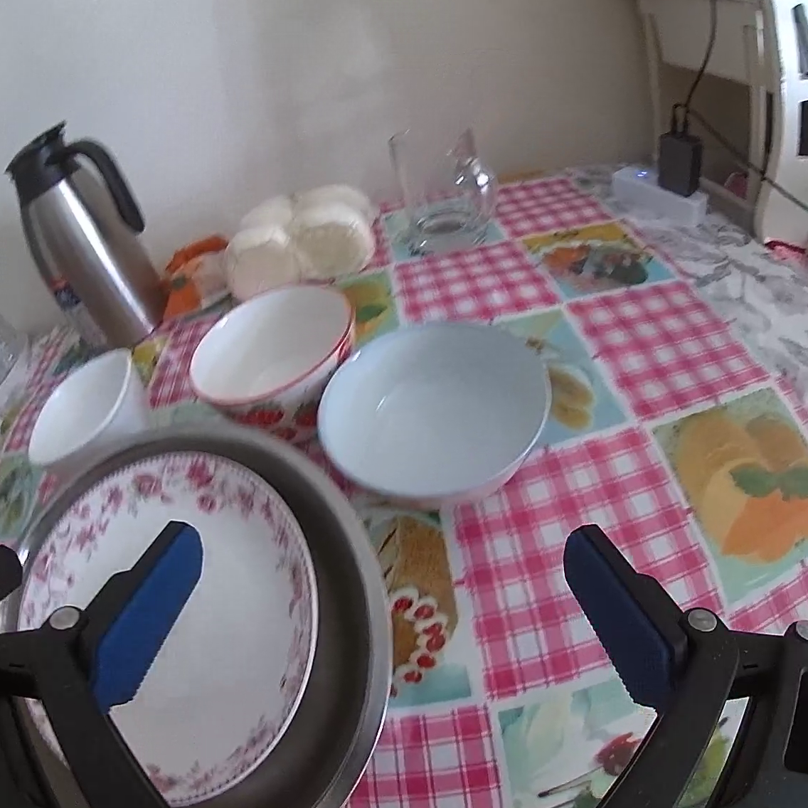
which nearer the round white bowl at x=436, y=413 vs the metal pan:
metal pan
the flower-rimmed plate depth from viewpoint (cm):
14.7
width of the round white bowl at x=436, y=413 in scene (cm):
11.1
